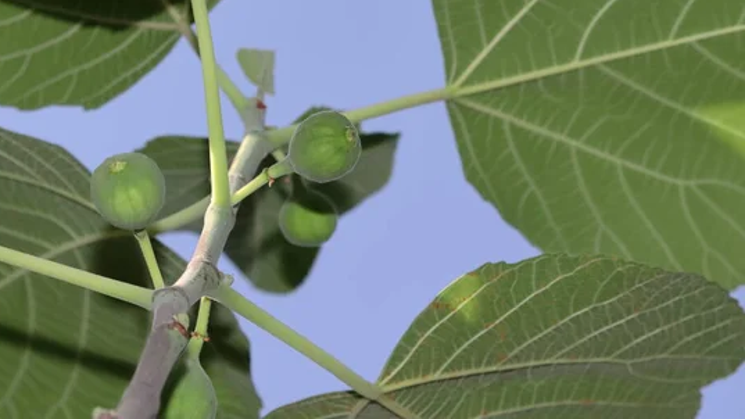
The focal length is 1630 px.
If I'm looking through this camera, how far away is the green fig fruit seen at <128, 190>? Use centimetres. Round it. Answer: 54 centimetres
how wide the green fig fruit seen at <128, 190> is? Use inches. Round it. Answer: 1 inch
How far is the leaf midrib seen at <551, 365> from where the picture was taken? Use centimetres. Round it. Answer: 62 centimetres
